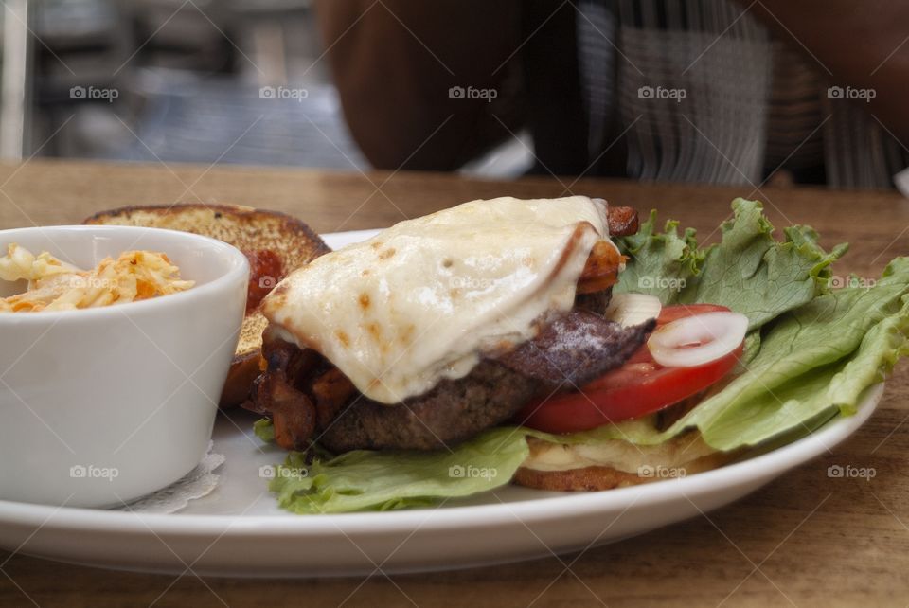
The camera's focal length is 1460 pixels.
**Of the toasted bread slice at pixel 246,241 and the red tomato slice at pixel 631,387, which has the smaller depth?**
The red tomato slice.

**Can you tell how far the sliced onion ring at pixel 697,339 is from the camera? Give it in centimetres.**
43.2 cm.

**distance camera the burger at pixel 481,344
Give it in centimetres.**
39.9 cm.

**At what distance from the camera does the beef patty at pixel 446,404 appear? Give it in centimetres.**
40.4 cm.

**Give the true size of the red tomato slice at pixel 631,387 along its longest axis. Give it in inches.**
2.6 in.

